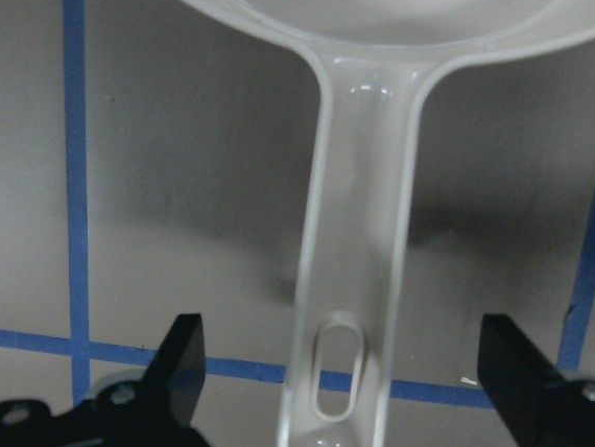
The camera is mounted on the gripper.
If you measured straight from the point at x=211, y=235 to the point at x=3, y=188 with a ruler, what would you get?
103 millimeters.

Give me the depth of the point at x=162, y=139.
222 millimeters.

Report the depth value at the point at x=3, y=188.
233 millimeters.

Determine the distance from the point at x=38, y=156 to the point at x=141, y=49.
71 millimeters.

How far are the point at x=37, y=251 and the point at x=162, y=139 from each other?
84 millimeters.

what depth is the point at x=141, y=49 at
217 millimeters.

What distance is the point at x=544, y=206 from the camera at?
210 millimeters.

